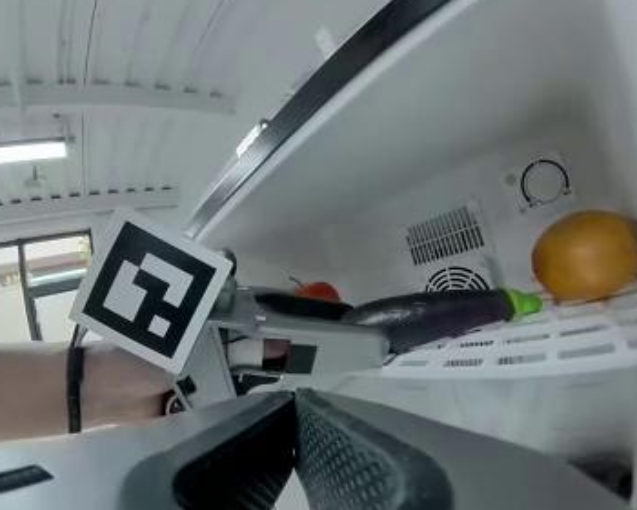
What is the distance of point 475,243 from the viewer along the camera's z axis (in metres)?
0.28

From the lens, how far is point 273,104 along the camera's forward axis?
2.02 m

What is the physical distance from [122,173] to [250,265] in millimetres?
3227

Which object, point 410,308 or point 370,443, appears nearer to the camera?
point 370,443

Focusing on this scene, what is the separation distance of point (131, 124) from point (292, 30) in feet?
5.09

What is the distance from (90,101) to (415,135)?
221.4 centimetres

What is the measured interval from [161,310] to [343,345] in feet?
0.36

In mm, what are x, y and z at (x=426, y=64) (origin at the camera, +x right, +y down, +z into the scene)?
(50, -85, 106)

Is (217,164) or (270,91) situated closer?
(270,91)

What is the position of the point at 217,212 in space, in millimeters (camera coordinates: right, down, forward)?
(-93, -40, 241)

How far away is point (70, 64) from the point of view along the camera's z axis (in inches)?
44.77

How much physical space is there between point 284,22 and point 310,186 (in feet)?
6.60

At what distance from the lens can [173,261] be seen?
0.12 meters

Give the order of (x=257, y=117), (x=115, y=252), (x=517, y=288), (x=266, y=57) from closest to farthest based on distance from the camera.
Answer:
1. (x=115, y=252)
2. (x=517, y=288)
3. (x=266, y=57)
4. (x=257, y=117)

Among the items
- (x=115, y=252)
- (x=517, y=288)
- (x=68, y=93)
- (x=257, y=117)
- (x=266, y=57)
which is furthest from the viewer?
(x=257, y=117)

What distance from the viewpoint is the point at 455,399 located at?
30.4cm

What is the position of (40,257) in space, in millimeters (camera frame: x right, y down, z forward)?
(-3373, 36, 2423)

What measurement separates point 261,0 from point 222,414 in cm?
206.9

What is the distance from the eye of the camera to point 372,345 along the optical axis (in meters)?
0.18

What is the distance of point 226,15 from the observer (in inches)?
52.99

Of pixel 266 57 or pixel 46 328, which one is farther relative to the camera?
pixel 46 328

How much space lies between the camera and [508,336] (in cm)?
16.2

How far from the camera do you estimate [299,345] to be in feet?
0.51
